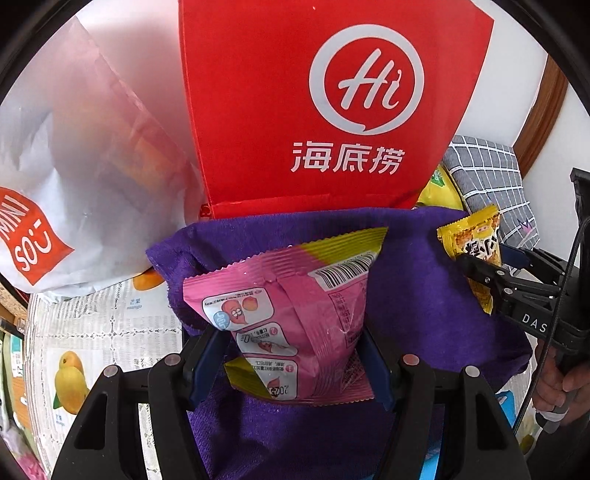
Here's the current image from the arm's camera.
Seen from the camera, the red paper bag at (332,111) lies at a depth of 12.3 cm.
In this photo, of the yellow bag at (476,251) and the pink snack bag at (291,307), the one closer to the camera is the pink snack bag.
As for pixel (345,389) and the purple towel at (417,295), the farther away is the purple towel at (417,295).
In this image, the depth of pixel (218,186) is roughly 16.0 cm.
